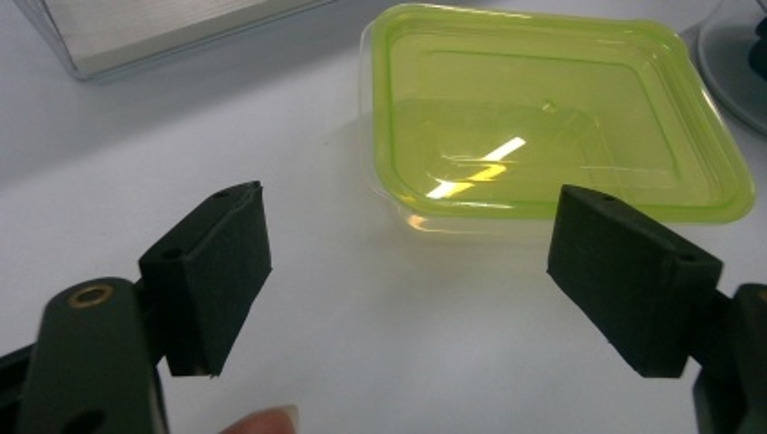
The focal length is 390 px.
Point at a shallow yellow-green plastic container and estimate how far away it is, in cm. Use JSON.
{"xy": [559, 129], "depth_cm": 21.4}
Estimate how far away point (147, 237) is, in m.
0.167
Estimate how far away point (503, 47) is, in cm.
18.2
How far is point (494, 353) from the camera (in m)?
0.162
